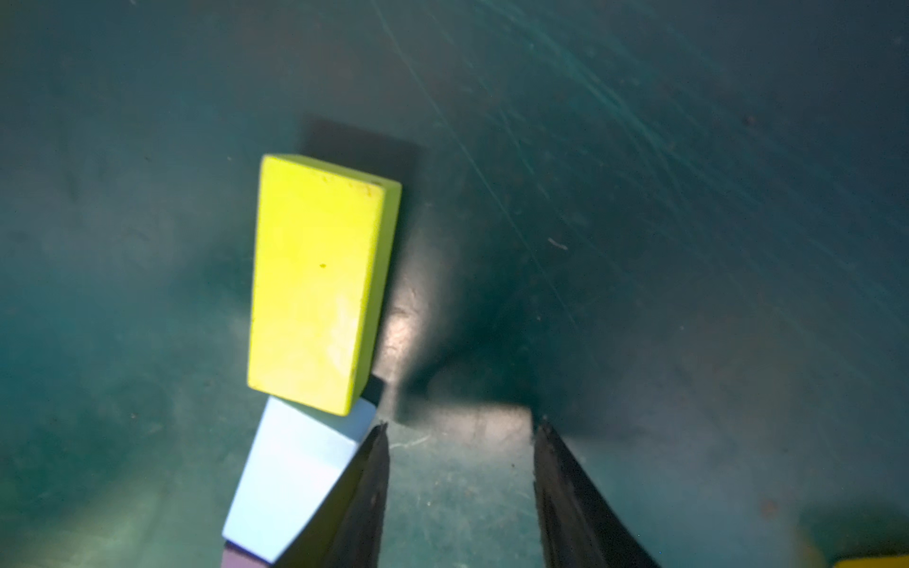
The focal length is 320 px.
- Is the slanted orange-yellow block seen at 326,206 within a radius of 1.2 in around the gripper fingertips?
= no
- Estimate the distance from the fingertips to the light blue block seen at 307,442. In inches, please.
= 1.7
